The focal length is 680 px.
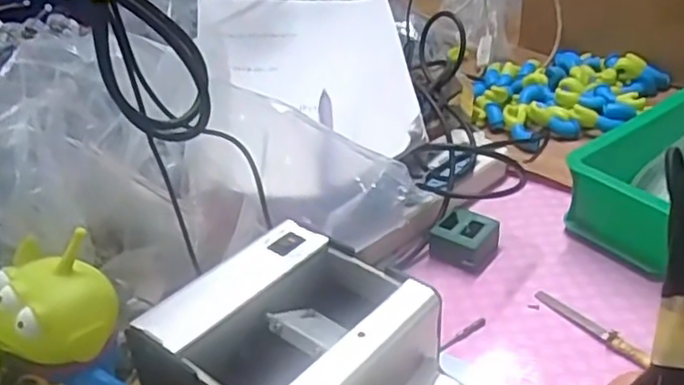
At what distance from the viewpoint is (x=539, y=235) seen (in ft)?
2.19

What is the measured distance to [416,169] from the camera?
2.275ft

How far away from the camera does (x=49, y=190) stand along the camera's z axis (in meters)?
0.50

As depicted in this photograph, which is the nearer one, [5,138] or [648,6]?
[5,138]

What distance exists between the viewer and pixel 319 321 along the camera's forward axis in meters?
0.41

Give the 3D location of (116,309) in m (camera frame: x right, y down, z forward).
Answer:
(-0.147, 0.077, 0.459)

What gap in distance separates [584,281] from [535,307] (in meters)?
0.06

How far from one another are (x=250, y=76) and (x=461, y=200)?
0.842ft

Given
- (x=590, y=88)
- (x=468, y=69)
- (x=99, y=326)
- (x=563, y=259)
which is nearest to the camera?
(x=99, y=326)

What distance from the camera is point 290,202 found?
58.8 centimetres

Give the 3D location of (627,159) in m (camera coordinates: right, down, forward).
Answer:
(0.301, -0.035, 0.688)

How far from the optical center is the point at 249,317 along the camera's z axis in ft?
1.29

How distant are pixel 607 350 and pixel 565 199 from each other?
0.756 ft

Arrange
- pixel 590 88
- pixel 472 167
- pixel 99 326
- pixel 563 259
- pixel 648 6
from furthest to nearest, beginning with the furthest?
pixel 648 6
pixel 590 88
pixel 472 167
pixel 563 259
pixel 99 326

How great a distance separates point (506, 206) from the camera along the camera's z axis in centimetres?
70.4

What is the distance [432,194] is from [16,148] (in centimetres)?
36.8

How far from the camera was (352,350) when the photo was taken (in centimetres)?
35.3

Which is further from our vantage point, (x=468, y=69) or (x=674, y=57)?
(x=468, y=69)

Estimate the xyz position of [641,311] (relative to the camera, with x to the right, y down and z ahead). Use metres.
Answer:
(0.261, 0.104, 0.568)

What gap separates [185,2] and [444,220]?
0.43m

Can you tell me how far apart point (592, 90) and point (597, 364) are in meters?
0.47

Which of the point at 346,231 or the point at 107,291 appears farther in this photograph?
the point at 346,231

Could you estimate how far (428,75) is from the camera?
854 millimetres
